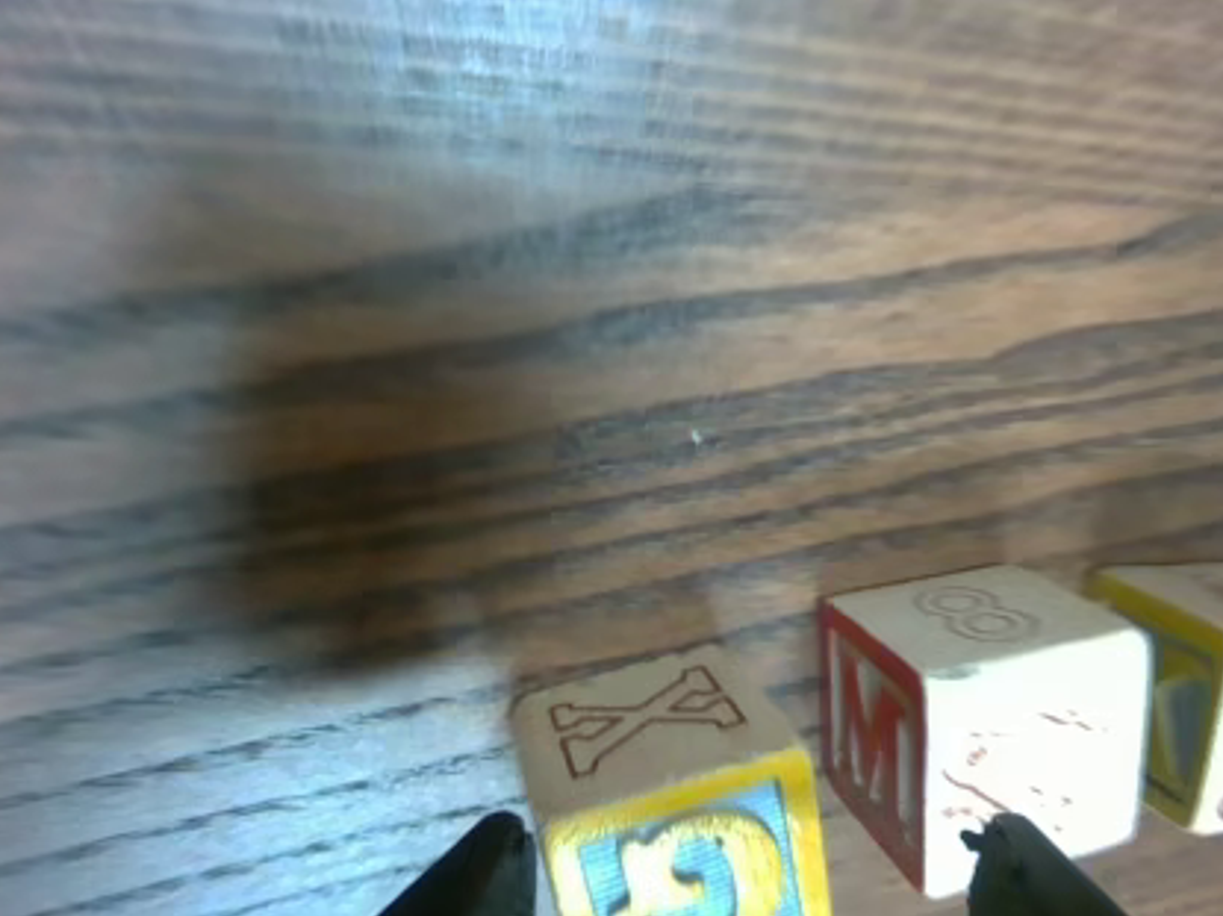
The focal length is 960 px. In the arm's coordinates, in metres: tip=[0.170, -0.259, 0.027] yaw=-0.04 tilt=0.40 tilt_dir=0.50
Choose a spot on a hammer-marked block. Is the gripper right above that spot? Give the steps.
Hammer-marked block: pixel (658, 746)
Where the gripper would land: (711, 831)
Gap right in the image ≈ -0.003 m
Gap up in the image ≈ 0.007 m
Image right, in the arm's axes = (cos(yaw), sin(yaw)) = (cos(-0.04), sin(-0.04)) = (0.999, -0.040)
Image up, in the arm's axes = (-sin(yaw), cos(yaw)) = (0.040, 0.999)
Move = gap right · image right + gap up · image up = -0.003 · (0.999, -0.040) + 0.007 · (0.040, 0.999) = (-0.003, 0.007) m
Target = tip + move = (0.170, -0.259) + (-0.003, 0.007) = (0.167, -0.252) m
Length of the move = √((-0.003)² + 0.007²) = 0.008 m
Lined up (within 0.02 m)? 0.008 < 0.02, so yes
